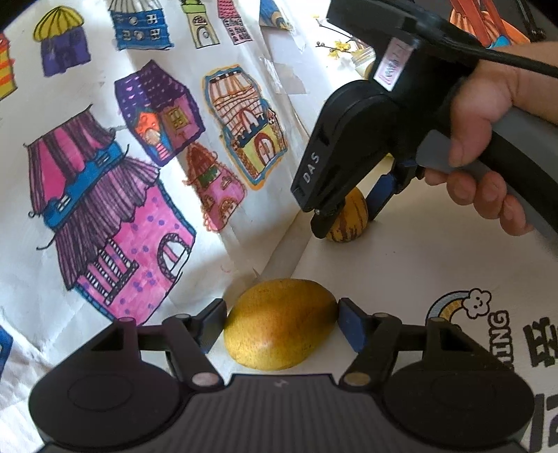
yellow-orange mango position in the image: (280, 330)
small striped fruit pixel: (348, 217)
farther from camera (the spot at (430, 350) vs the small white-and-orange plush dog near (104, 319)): Not in view.
